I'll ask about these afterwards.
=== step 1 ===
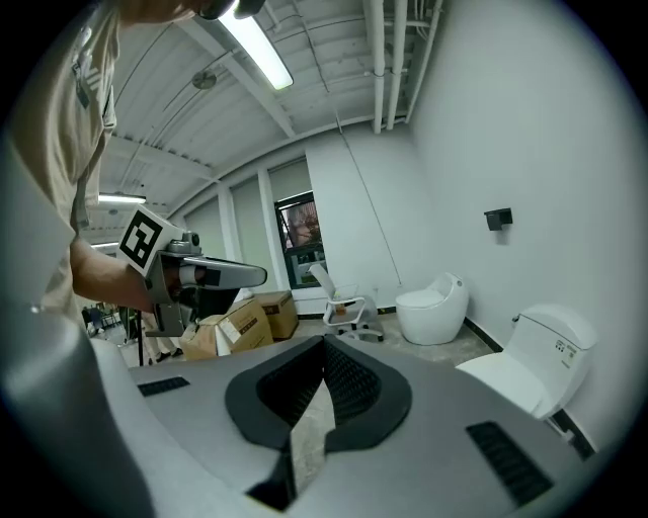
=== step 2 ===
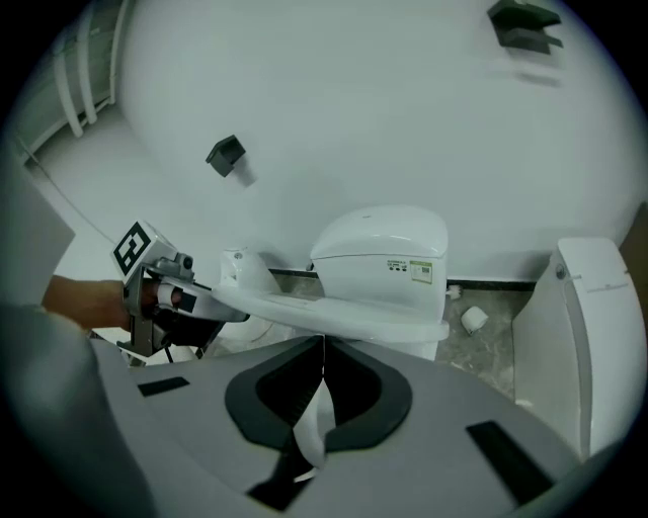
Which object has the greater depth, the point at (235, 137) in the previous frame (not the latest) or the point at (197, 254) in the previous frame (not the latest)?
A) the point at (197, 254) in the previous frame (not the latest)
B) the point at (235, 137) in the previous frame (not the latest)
B) the point at (235, 137) in the previous frame (not the latest)
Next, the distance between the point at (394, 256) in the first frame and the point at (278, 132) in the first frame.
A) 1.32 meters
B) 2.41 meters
B) 2.41 meters
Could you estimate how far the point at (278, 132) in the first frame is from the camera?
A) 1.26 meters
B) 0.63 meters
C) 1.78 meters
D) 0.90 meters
C) 1.78 meters
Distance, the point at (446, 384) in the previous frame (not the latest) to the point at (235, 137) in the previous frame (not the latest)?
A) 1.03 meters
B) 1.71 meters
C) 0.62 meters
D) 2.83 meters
D) 2.83 meters
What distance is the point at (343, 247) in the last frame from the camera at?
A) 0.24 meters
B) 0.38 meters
B) 0.38 meters
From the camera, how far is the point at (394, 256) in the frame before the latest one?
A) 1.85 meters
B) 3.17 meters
A) 1.85 meters
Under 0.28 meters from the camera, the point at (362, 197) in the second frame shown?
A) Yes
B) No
B) No
